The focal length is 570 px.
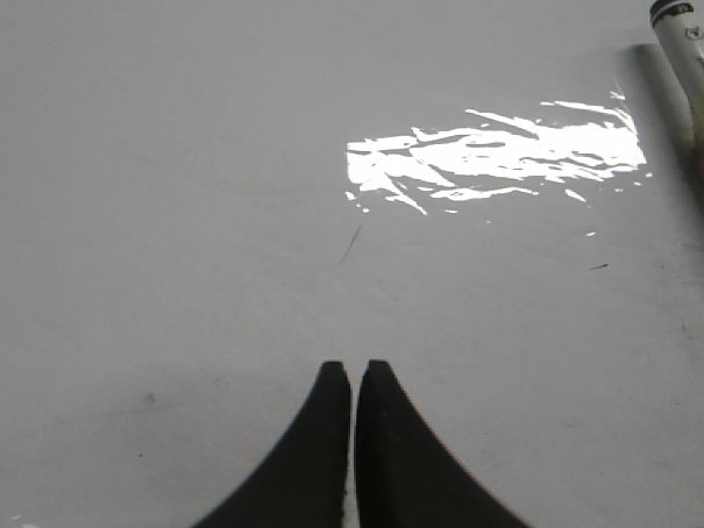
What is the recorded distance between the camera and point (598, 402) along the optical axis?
0.634ft

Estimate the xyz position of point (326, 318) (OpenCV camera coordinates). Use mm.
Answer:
(-9, 19, 204)

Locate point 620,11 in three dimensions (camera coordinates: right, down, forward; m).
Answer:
(0.119, -0.112, 0.250)

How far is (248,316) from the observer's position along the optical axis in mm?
203

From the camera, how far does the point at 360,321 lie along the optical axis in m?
0.203

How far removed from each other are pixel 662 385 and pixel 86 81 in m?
0.243

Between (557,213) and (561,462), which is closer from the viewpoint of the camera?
(561,462)

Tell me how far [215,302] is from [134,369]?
0.034m

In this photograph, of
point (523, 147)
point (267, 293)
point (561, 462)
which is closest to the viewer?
point (561, 462)

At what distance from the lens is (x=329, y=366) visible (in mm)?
110

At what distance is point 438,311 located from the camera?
8.07 inches

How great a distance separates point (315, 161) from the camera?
8.80 inches

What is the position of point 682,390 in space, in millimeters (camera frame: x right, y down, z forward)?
(111, 42, 196)

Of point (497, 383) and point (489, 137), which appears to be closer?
point (497, 383)

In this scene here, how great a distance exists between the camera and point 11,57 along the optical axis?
23.3 cm

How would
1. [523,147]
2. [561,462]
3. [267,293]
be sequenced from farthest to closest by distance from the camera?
[523,147] > [267,293] > [561,462]

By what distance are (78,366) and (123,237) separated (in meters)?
0.047

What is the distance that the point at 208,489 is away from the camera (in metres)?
0.184

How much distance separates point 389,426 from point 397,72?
7.20 inches

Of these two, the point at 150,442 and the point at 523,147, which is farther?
the point at 523,147

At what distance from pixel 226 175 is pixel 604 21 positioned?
17.7 cm

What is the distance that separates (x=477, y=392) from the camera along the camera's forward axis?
7.67 inches

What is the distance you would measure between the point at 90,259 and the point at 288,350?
79 millimetres
